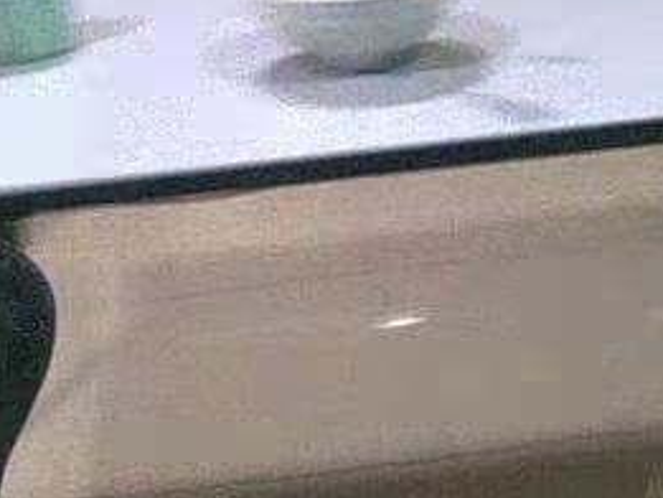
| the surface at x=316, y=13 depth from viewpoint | 64.9 centimeters |
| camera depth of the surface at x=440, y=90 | 63.3 centimeters |
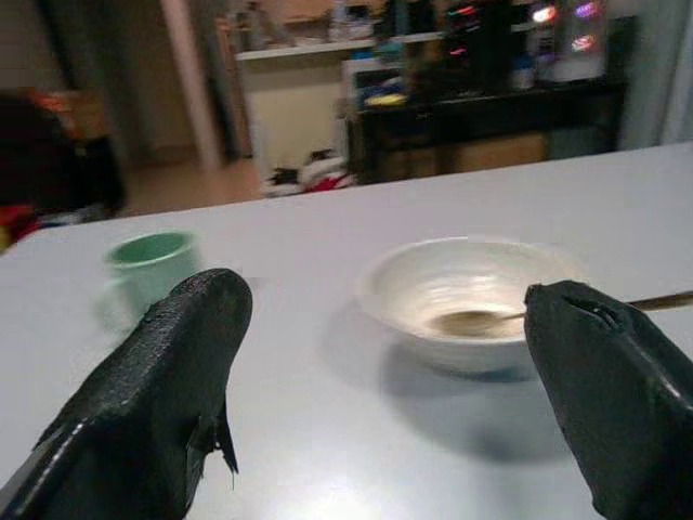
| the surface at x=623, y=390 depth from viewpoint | 6.7 centimeters |
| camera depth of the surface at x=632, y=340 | 6.8 centimeters |
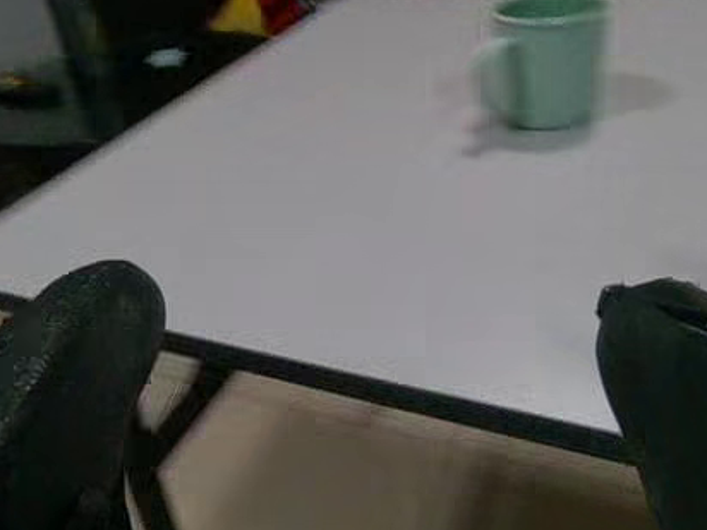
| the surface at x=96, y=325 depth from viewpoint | 7.7 centimeters |
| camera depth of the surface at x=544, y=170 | 44.1 centimeters |
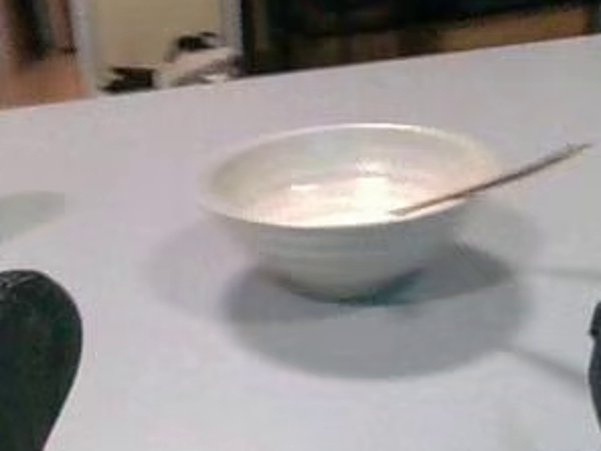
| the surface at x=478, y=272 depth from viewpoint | 45.2 centimeters |
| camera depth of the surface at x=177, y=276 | 47.1 centimeters |
